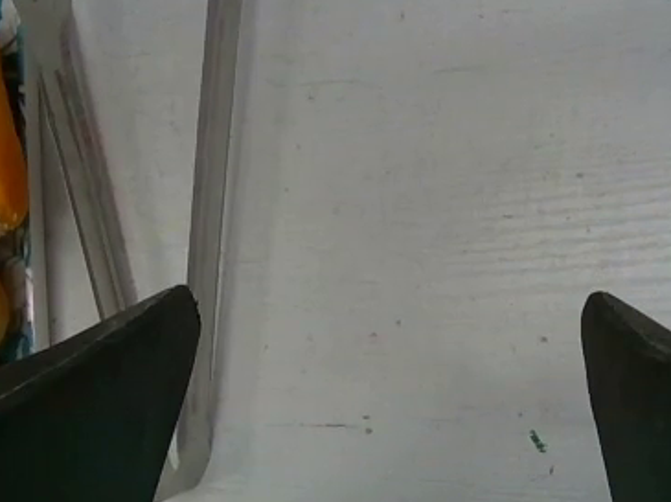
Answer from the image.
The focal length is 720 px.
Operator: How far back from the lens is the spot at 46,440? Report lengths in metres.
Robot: Roughly 0.096 metres.
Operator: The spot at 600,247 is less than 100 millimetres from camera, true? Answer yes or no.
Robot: no
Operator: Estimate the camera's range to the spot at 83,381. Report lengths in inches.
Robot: Around 4.1 inches.
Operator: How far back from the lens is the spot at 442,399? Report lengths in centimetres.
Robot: Somewhere near 25.7 centimetres.
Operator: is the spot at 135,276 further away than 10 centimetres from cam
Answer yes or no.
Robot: yes
